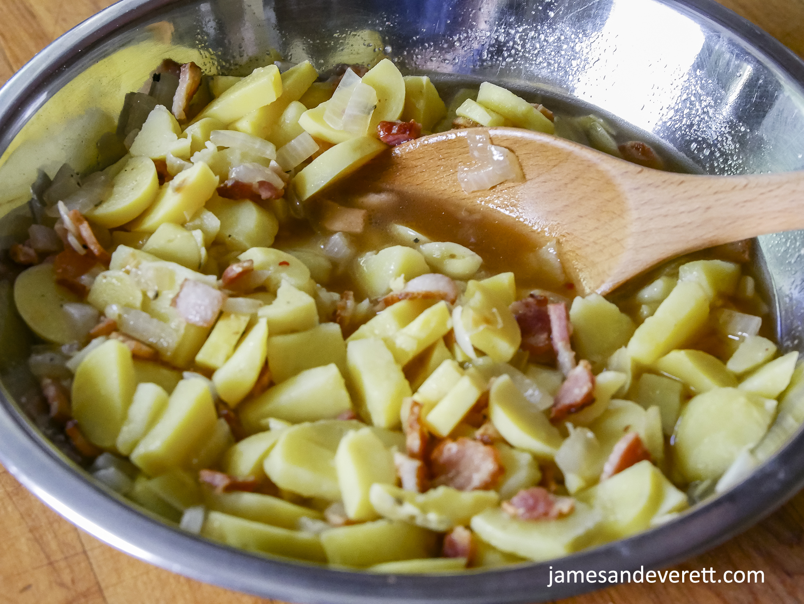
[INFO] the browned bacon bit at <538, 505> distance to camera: 24.9 cm
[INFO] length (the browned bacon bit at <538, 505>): 1.9 cm
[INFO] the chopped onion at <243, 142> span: 2.5 cm
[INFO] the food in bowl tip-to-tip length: 24.3 cm
